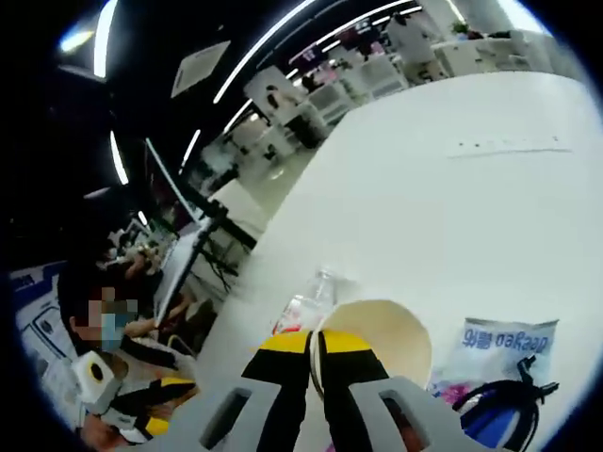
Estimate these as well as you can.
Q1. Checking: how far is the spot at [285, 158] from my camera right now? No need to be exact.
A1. 147 inches

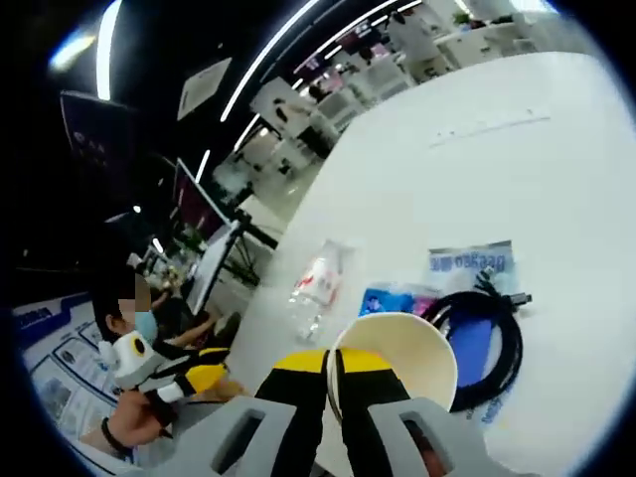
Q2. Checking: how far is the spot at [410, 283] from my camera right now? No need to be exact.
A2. 10 inches

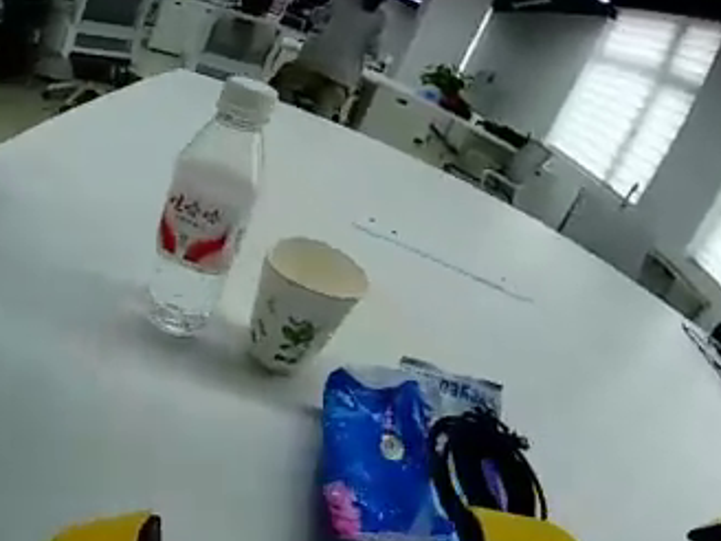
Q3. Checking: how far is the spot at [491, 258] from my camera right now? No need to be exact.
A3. 30 inches

